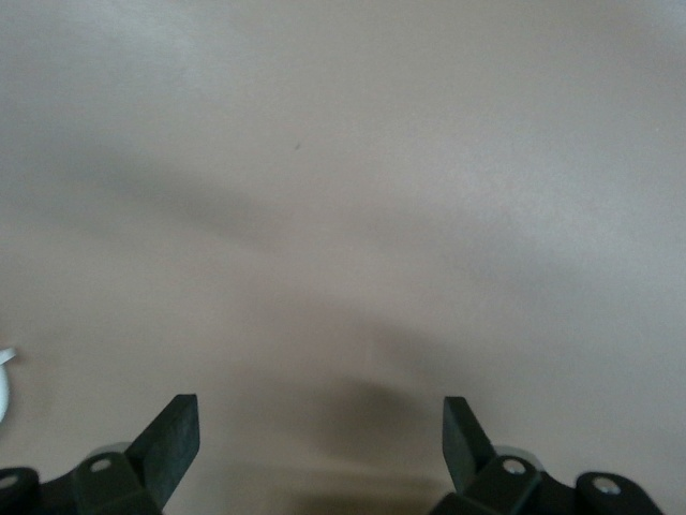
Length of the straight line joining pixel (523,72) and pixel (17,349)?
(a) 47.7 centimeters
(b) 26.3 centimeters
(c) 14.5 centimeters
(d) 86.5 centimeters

a

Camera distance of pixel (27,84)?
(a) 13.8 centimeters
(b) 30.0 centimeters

b

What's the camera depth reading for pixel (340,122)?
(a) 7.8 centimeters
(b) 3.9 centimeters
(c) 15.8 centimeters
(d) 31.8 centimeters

d

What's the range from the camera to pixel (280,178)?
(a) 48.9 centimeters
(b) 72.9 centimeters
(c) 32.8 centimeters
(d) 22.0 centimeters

c

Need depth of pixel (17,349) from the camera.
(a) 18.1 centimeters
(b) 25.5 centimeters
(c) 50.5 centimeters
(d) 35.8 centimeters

d

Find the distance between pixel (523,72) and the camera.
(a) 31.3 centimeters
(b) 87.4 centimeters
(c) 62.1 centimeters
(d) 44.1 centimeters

a

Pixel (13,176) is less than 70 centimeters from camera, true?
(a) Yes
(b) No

a

